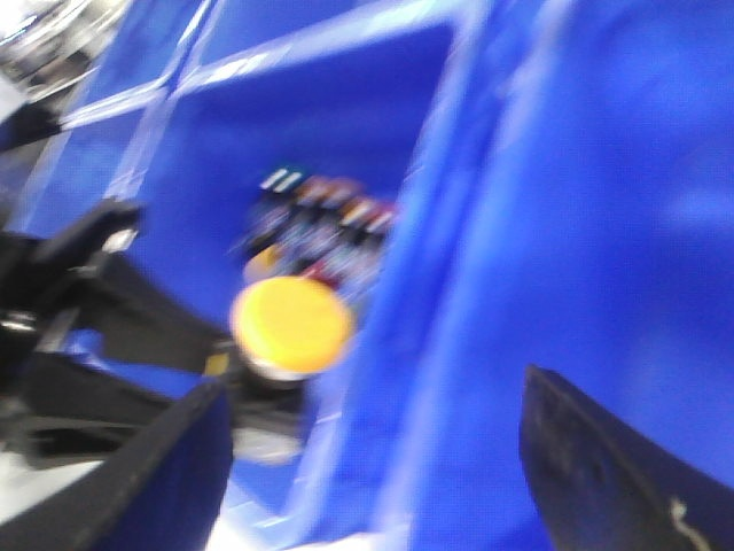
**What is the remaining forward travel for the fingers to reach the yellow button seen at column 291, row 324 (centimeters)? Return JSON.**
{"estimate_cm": 6.1}

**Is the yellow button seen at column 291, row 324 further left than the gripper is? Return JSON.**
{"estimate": true}

